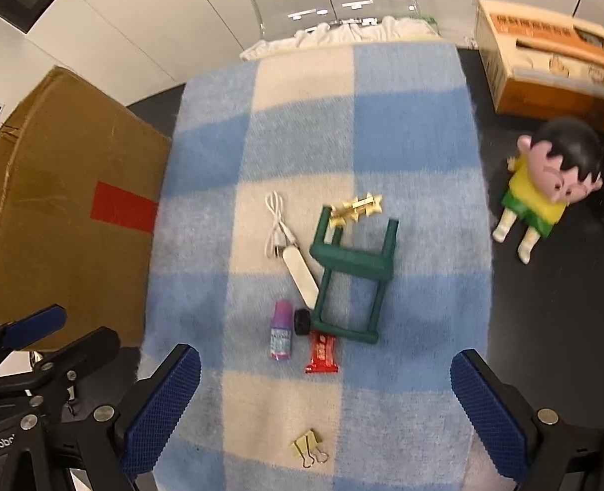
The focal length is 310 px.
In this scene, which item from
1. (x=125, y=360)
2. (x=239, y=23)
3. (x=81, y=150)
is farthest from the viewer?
(x=239, y=23)

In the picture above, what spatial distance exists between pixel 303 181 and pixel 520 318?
25.4 cm

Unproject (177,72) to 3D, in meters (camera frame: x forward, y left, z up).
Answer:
(1.251, 0.622, 0.850)

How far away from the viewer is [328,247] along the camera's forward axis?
22.8 cm

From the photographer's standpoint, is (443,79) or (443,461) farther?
(443,79)

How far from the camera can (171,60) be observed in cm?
116.3

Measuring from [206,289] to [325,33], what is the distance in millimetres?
757

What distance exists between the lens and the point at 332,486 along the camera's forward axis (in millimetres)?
242

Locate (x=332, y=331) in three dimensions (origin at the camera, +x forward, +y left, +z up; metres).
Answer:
(0.263, -0.026, -0.076)

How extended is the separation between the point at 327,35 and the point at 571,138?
0.759 metres

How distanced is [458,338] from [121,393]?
1.453 ft

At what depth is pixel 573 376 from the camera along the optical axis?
0.187 metres

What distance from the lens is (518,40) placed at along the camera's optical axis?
203 mm

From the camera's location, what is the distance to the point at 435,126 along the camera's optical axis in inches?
10.99

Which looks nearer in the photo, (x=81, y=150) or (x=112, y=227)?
(x=81, y=150)

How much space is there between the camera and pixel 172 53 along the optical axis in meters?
1.113

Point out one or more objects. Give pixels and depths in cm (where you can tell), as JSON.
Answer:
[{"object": "cable", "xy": [276, 226]}, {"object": "toy stool", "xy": [353, 256], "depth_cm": 22.1}, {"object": "cardboard box", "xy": [69, 206], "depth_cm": 24.8}, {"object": "binder clip", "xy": [309, 447], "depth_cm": 25.6}, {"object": "small bottle", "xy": [281, 329], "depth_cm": 27.8}, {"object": "doll", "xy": [543, 181], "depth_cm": 18.0}]

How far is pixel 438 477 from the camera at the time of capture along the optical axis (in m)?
0.211
